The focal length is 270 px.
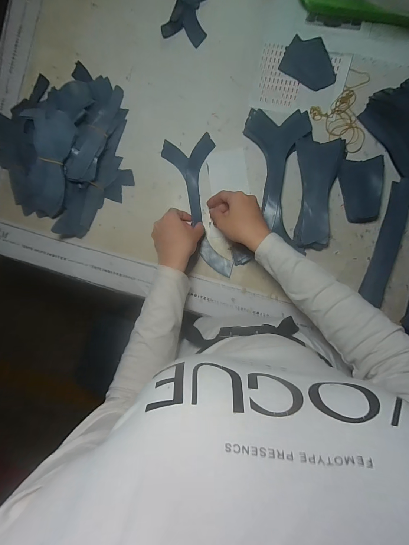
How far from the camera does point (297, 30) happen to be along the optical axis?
45.2cm

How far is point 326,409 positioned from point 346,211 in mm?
366

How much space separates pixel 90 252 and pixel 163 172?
198 millimetres

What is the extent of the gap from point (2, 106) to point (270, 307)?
618 millimetres

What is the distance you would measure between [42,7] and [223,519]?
78.6cm

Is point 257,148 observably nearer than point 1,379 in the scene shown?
Yes

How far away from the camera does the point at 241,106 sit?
0.468 meters

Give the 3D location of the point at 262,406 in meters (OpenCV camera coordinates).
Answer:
(0.039, 0.091, 0.183)

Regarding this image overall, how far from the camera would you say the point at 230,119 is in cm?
47.3

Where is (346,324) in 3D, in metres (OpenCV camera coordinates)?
(0.165, 0.060, 0.316)

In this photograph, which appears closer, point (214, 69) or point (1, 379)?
point (214, 69)

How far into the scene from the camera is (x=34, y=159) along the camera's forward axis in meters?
0.431

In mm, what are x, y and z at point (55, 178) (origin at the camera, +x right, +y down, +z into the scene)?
(-246, -156, 447)

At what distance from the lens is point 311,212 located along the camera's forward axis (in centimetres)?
43.2

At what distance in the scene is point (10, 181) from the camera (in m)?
0.495

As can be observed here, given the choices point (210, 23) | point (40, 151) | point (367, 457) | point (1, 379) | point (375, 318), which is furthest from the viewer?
point (1, 379)

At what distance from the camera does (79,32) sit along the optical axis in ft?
1.633

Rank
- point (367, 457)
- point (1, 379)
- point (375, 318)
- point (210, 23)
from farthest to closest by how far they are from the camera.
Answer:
point (1, 379), point (210, 23), point (375, 318), point (367, 457)

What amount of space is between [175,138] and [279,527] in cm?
51.6

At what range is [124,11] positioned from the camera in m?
0.488

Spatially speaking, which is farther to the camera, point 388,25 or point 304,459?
point 388,25

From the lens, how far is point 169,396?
0.631ft

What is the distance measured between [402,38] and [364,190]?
0.861ft
